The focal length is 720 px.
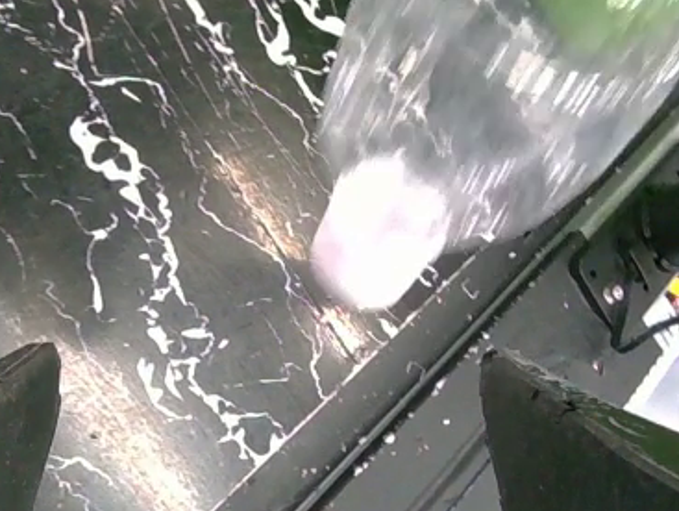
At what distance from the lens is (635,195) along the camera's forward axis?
22.46 inches

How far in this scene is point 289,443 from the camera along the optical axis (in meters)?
0.395

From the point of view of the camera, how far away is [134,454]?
13.64 inches

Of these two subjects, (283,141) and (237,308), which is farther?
(283,141)

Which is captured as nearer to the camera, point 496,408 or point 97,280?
point 496,408

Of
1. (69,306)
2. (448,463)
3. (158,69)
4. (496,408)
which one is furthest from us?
(448,463)

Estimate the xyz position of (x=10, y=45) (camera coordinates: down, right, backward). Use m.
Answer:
(-0.105, -0.164, -0.346)

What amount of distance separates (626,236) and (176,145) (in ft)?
1.136

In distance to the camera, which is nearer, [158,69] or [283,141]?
[158,69]

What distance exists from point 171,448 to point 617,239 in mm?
363

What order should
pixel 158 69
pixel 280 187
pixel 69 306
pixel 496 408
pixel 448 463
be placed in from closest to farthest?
pixel 496 408
pixel 69 306
pixel 158 69
pixel 280 187
pixel 448 463

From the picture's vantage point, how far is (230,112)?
406 mm

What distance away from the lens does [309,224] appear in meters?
0.422

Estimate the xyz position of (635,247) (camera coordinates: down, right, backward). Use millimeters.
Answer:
(-6, 219, -556)

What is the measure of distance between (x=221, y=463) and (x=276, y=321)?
82mm

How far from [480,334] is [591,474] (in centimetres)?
38.5

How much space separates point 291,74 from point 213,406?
19.9 cm

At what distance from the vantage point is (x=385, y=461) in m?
0.422

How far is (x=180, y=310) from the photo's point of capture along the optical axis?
0.371 m

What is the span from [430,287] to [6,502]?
0.365 metres

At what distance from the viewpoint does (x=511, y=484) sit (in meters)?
0.131

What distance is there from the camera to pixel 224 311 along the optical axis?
384 millimetres

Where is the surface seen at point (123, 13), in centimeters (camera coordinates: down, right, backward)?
(-13.0, -11.7, -38.1)
